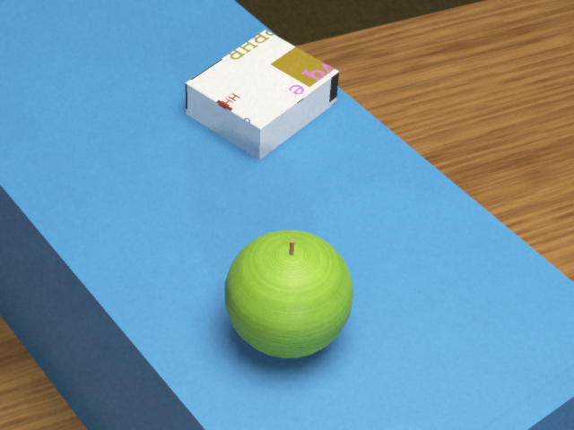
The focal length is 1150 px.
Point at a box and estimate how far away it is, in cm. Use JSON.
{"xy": [261, 93], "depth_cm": 78.1}
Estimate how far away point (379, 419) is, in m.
0.64
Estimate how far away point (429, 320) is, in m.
0.69
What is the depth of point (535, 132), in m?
1.10
